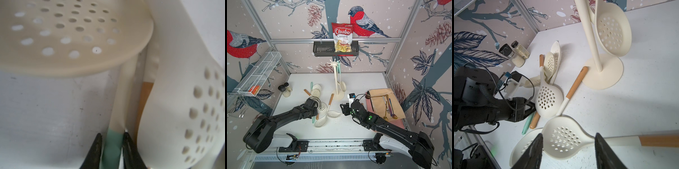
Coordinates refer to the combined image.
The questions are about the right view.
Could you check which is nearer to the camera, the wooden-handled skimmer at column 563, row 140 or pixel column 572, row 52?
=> wooden-handled skimmer at column 563, row 140
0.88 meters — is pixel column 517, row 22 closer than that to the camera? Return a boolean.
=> true
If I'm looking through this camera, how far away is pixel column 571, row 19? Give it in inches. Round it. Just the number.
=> 24
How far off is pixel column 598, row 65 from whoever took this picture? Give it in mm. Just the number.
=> 301
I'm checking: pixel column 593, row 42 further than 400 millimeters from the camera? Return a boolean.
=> false
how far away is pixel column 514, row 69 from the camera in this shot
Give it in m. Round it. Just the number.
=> 0.63
